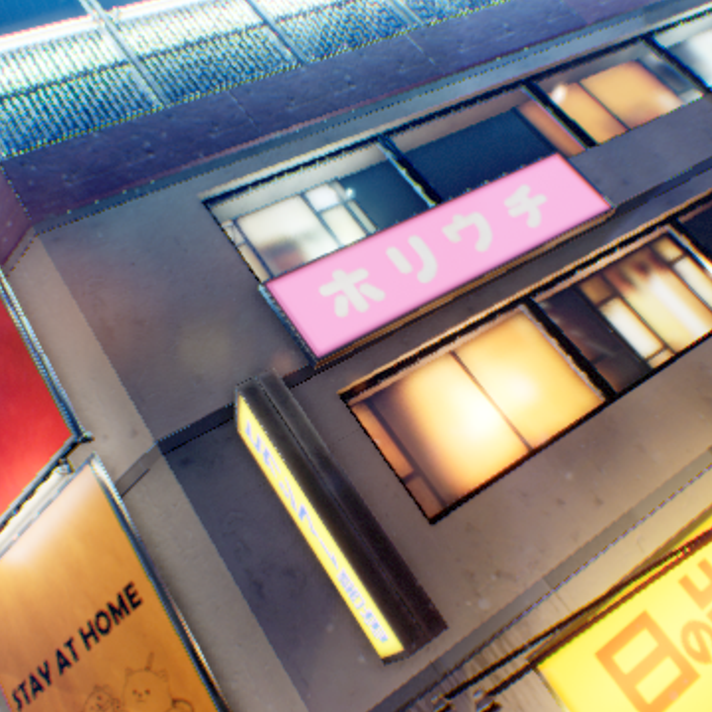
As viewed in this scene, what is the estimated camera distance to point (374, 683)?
524 centimetres

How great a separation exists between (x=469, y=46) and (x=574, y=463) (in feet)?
21.7

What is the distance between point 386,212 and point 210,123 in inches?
101

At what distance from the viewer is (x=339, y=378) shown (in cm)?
662

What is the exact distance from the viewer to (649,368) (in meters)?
8.21

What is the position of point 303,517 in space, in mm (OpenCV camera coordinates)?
(-465, 1410, 5453)

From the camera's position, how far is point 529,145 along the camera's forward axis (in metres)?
9.95

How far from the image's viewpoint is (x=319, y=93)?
871 centimetres

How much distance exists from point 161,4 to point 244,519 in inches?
300

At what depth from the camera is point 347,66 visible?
9.09 m

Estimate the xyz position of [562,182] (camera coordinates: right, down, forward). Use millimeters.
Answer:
(2669, -2238, 8451)

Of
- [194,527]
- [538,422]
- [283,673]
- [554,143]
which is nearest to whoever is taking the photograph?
[283,673]

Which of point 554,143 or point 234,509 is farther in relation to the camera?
point 554,143

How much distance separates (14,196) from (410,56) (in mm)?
5817

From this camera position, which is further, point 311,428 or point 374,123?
point 374,123

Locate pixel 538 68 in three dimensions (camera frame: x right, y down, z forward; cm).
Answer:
(274, -433, 985)

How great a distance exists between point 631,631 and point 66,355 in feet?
20.5

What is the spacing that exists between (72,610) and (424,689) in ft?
11.5

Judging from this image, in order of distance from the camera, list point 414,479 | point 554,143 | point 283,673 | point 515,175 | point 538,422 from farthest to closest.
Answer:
point 554,143 > point 515,175 > point 538,422 > point 414,479 > point 283,673

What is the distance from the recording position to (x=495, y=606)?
5739 mm

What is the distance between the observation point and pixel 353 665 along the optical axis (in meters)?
5.28

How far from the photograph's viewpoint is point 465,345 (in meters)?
7.87

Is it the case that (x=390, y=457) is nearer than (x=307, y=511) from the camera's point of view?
No
